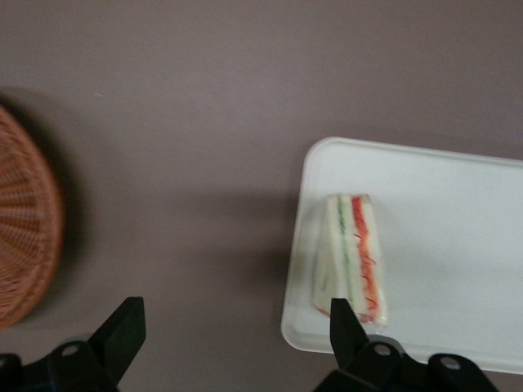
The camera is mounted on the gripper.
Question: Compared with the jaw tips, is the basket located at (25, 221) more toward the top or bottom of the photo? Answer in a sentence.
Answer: The basket located at (25, 221) is nearer the top of the photo than the jaw tips.

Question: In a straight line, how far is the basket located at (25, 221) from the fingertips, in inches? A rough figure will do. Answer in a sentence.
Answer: The gap from the gripper tips to the basket located at (25, 221) is around 13 inches.

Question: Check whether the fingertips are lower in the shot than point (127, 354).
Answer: No.

